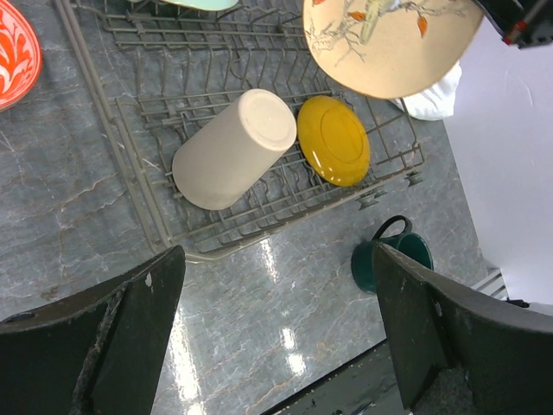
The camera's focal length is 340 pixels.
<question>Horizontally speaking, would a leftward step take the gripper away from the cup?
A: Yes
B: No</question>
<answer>A</answer>
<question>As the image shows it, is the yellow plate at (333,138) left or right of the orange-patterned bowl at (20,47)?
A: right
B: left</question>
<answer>A</answer>
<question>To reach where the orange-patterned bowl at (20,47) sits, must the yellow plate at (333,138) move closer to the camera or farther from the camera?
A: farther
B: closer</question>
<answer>B</answer>
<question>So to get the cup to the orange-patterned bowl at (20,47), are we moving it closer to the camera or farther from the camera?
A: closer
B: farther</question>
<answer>A</answer>
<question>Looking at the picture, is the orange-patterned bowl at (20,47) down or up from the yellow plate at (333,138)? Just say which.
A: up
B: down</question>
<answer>A</answer>
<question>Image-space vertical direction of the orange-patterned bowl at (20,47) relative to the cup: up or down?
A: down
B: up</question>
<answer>B</answer>
